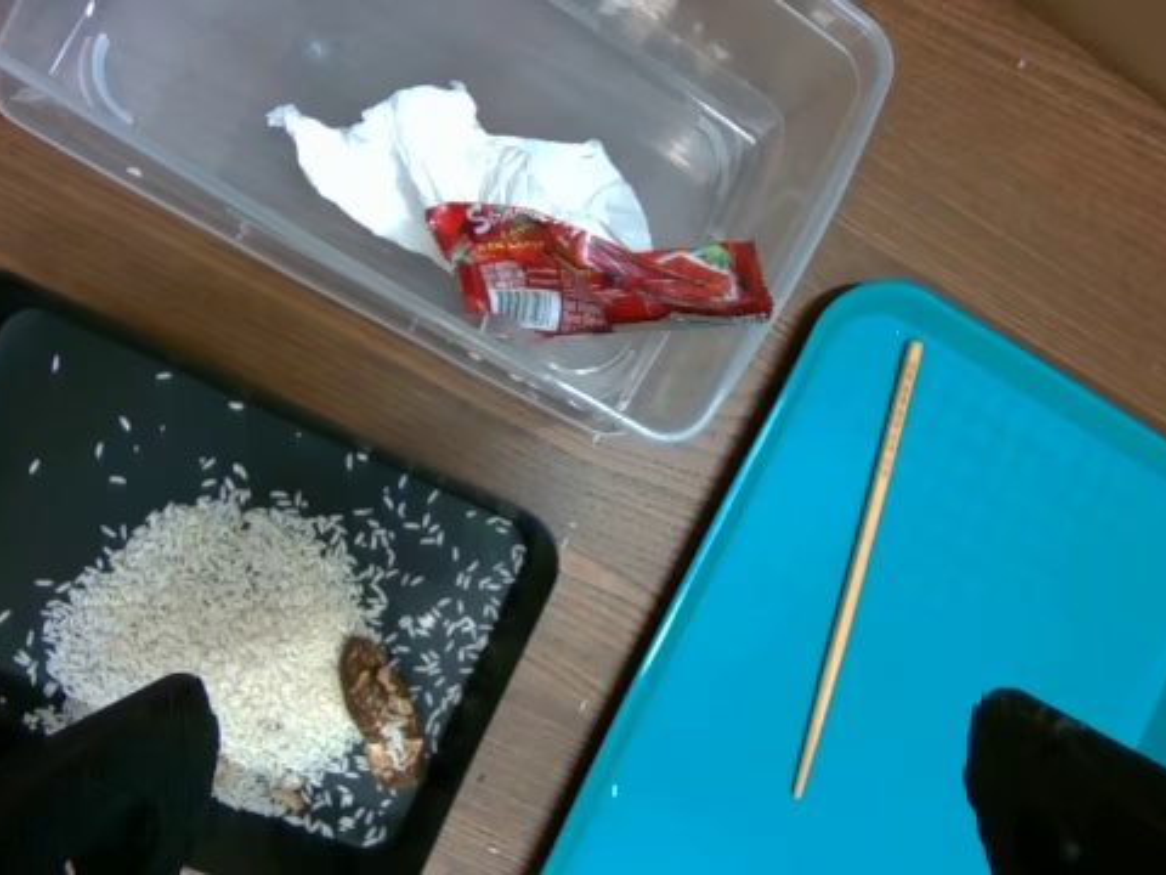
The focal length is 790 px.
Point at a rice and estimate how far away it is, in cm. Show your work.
Position in the image: (222, 599)
Endpoints: (64, 599), (337, 679)
Span in pixels = √((337 - 64)² + (679 - 599)²) = 284 px
True span ≈ 12.0 cm
Depth = focal length × true span / span in pixels = 790 × 12.0 / 284 = 33.4 cm
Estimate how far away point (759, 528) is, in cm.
39.7
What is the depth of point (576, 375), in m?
0.38
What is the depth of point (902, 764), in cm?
41.2
